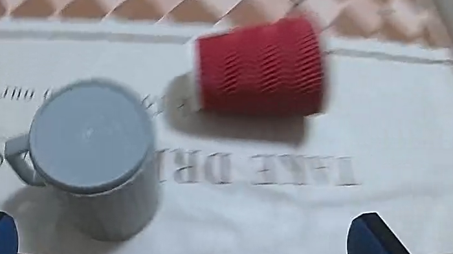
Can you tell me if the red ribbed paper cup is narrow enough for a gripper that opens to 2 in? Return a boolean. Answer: false
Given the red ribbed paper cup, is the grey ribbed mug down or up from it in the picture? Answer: down
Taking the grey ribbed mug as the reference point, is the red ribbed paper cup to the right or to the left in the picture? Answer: right
